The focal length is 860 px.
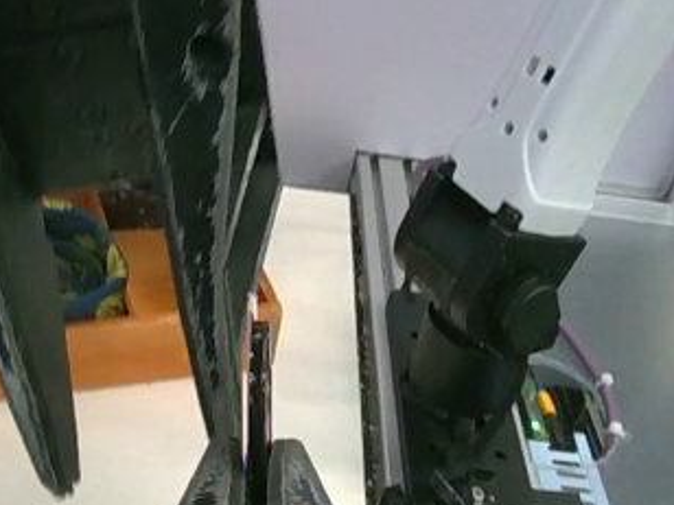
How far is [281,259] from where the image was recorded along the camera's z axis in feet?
2.06

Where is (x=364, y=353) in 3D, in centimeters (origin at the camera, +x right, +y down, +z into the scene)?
(1.7, 6.6, 55.8)

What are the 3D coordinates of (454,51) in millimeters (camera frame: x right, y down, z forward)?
(95, -163, 732)

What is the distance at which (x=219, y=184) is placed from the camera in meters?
0.16

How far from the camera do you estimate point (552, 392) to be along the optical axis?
556 millimetres

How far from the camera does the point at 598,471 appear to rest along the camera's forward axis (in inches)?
19.85

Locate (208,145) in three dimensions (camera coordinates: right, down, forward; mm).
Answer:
(-23, -19, 154)

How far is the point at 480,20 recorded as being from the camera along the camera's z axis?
2.359 feet

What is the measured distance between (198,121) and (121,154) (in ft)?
0.17

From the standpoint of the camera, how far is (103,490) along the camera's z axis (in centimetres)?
42.7

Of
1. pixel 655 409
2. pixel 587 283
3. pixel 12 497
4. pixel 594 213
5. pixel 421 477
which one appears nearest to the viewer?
pixel 12 497

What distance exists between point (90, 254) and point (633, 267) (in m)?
0.43

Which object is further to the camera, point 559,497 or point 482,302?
point 559,497

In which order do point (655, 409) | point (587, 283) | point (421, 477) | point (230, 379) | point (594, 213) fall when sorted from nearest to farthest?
point (230, 379) < point (421, 477) < point (655, 409) < point (587, 283) < point (594, 213)

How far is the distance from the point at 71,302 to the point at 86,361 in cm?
3.7

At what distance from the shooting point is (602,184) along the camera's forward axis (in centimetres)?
79.4

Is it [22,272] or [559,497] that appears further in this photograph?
[559,497]

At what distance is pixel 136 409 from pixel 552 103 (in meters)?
0.27

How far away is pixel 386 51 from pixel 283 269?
0.22m

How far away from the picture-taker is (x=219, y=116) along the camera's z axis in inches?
6.03

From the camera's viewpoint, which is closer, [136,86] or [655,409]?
[136,86]

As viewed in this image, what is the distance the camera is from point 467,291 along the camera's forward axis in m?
0.43

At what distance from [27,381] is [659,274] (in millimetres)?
627
